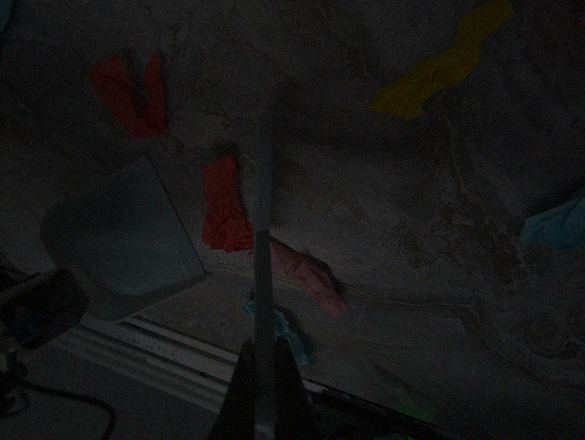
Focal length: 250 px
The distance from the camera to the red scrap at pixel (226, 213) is 22.7cm.
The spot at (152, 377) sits 29.9cm from the camera.
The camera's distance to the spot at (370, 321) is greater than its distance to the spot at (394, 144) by 4.3cm.
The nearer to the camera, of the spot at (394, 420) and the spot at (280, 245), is the spot at (280, 245).
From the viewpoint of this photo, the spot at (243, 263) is 24.7cm away.
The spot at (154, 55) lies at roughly 19.4cm from the camera.
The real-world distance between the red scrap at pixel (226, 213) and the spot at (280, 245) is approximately 5.8cm.
